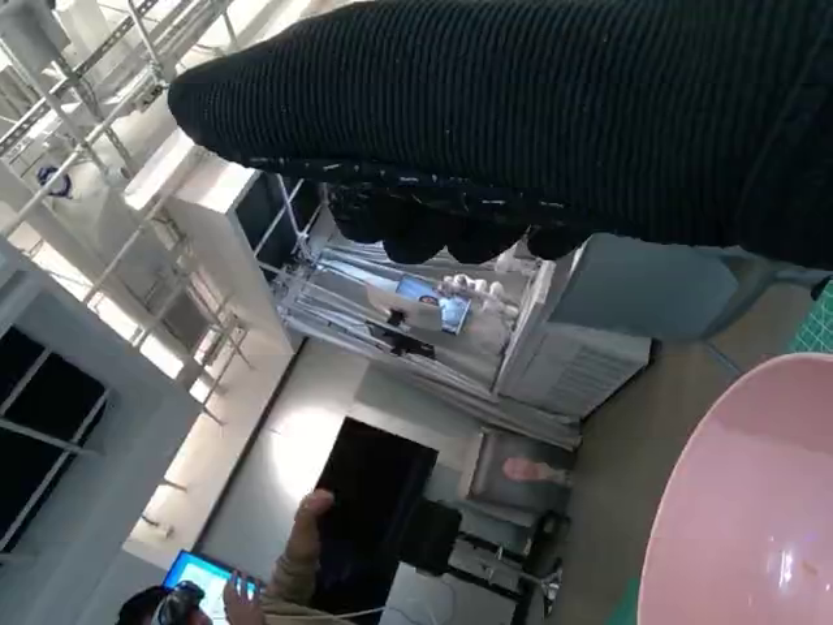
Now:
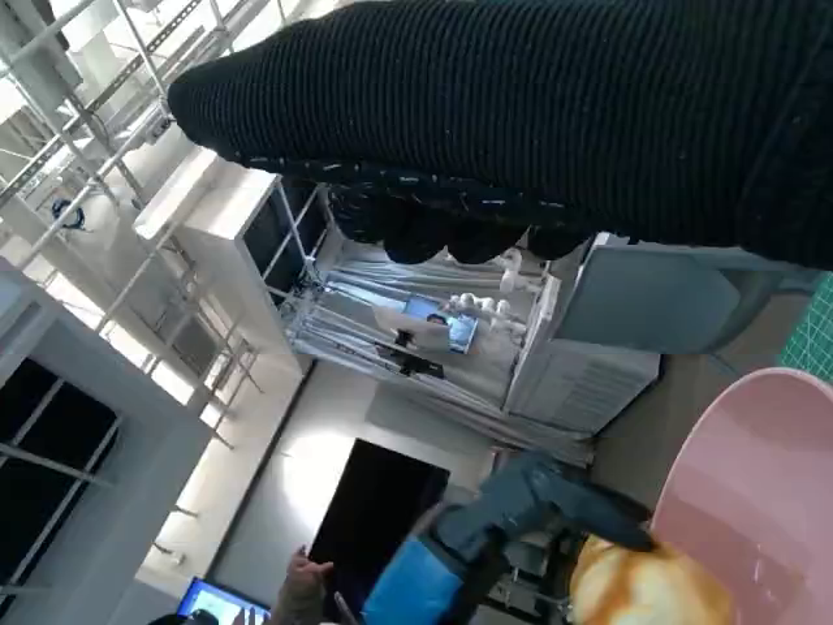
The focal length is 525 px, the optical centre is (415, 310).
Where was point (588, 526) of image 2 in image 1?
moved
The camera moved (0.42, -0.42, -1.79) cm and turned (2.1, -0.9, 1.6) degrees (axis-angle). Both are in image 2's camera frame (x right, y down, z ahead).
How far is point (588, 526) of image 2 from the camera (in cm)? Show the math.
Match in image 1: it moved, so can't triangulate
Depth by eye ~ 22.5 cm
